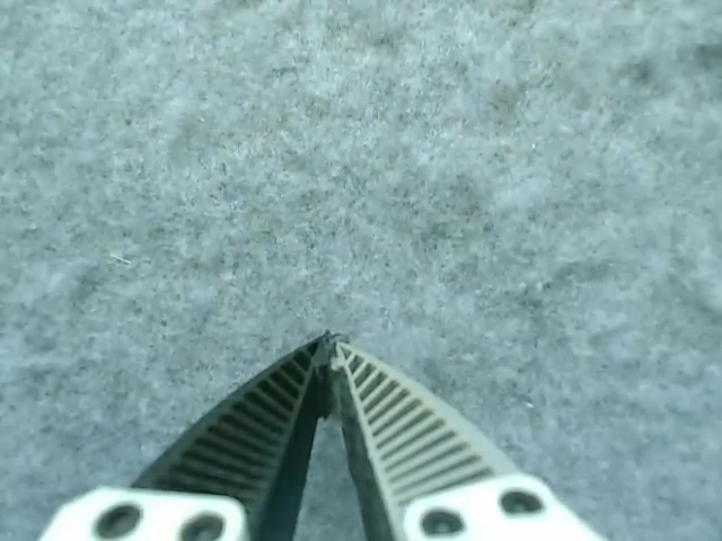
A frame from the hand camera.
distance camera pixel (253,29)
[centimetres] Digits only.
14.7

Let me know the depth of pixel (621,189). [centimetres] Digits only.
13.7

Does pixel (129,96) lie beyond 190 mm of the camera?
no

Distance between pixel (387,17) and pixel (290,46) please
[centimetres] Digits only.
2.9

